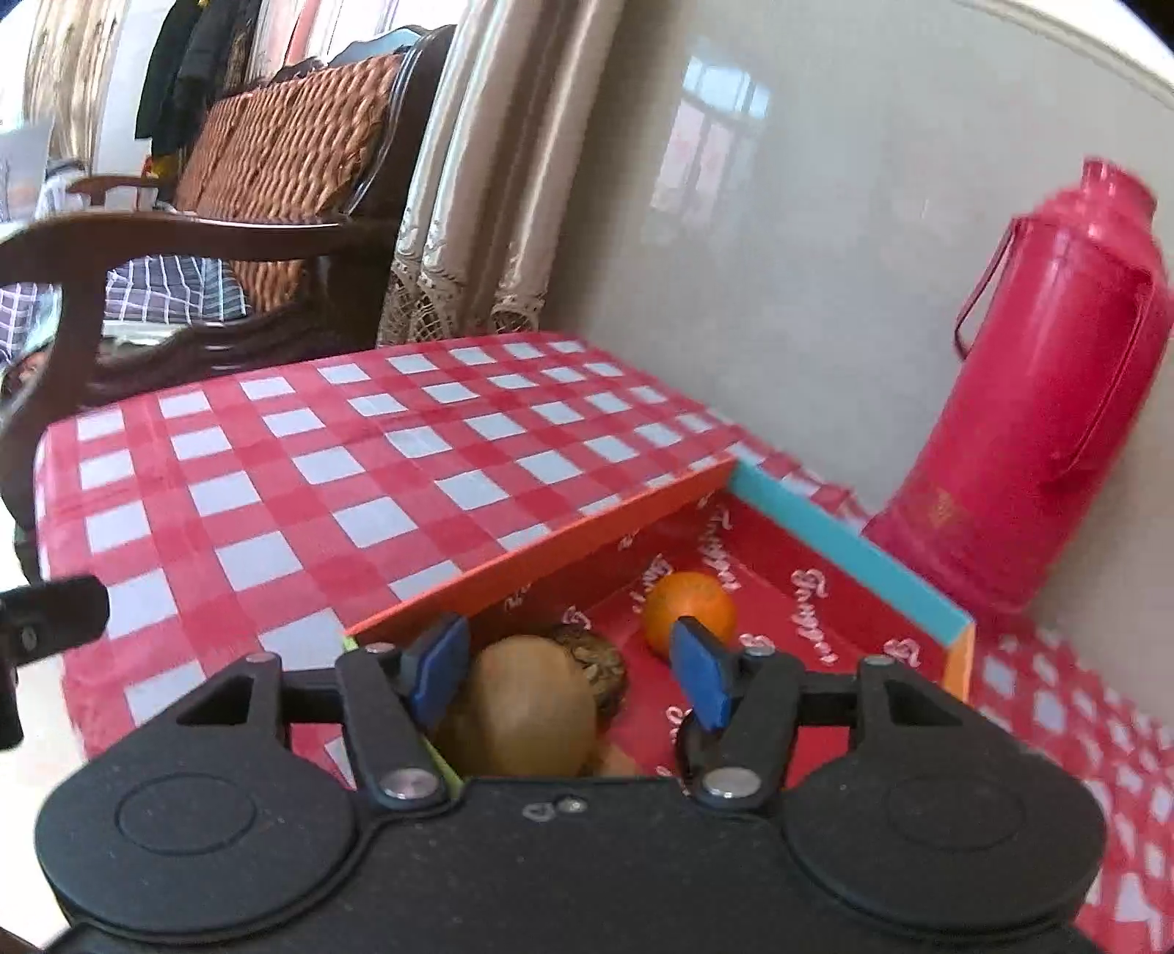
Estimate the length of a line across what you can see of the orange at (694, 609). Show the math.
Real span ≈ 3.9 cm
Edges: (644, 622), (732, 600)
Span in the image = √((732 - 644)² + (622 - 600)²) = 91 px
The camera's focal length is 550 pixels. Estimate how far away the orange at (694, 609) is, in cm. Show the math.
Distance = focal length · real span / span in the image = 550 · 3.9 / 91 = 23.6 cm
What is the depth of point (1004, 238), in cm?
25.7
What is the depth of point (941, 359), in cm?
39.6
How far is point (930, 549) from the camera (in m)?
0.32
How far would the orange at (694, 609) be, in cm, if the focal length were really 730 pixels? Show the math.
Distance = focal length · real span / span in the image = 730 · 3.9 / 91 = 31.3 cm
